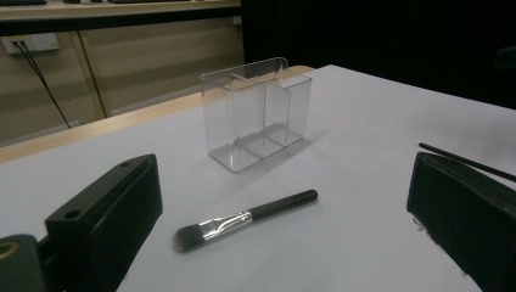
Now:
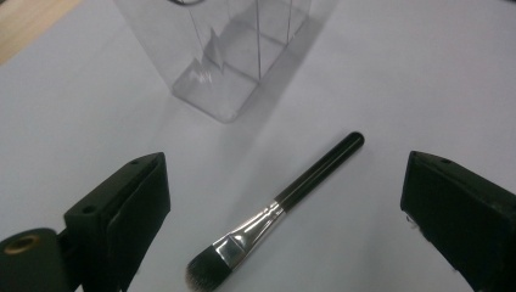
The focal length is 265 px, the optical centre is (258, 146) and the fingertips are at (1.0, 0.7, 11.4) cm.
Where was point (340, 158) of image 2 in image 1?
[298, 199]
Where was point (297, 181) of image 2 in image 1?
[265, 204]
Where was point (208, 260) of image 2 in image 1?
[192, 228]
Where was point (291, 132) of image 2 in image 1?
[273, 185]
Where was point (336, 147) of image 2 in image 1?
[297, 194]
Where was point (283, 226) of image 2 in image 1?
[249, 227]
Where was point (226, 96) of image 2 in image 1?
[239, 161]
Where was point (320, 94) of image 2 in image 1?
[298, 171]
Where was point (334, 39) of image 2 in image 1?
[316, 150]
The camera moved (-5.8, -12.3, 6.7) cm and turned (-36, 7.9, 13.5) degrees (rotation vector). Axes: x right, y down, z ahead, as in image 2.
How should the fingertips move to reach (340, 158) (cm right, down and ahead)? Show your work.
In image 1: (298, 199)
Lens distortion: small
Without the rotation = (298, 199) rotated by (36, -7.9, -13.5) degrees = (253, 18)
Shift in y = 18 - 158 = -140 px
Pixels from centre = 18 - 146 = -128 px
Depth = (focal length * move down - pixels from centre * move ahead) / shift = (265 * (-12.3) - (-128) * 6.7) / (-140) = (-3259.5 - (-857.6)) / (-140) = -2401.9 / (-140) = 17.2 cm
Right of the camera = (x - centre x) * depth / focal length = (340 - 258) * 17.2 / 265 = 5.3 cm
Down from the camera = (y - centre y) * depth / focal length = (158 - 146) * 17.2 / 265 = 0.8 cm
Offset = (right, down, depth) - fingertips = (5.3, 0.8, 17.2) - (1.0, 0.7, 11.4) = (4.3, 0.1, 5.8) cm
Between the fingers? no
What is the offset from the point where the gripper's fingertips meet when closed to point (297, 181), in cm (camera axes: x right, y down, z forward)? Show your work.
In image 1: (265, 204)
Lens distortion: small
Without the rotation = (265, 204) rotated by (36, -7.9, -13.5) degrees = (220, 32)
Shift in y = 32 - 181 = -149 px
Pixels from centre = 32 - 146 = -114 px
Depth = (focal length * move down - pixels from centre * move ahead) / shift = (265 * (-12.3) - (-114) * 6.7) / (-149) = (-3259.5 - (-763.8)) / (-149) = -2495.7 / (-149) = 16.7 cm
Right of the camera = (x - centre x) * depth / focal length = (297 - 258) * 16.7 / 265 = 2.5 cm
Down from the camera = (y - centre y) * depth / focal length = (181 - 146) * 16.7 / 265 = 2.2 cm
Offset = (right, down, depth) - fingertips = (2.5, 2.2, 16.7) - (1.0, 0.7, 11.4) = (1.5, 1.5, 5.3) cm
Between the fingers? no
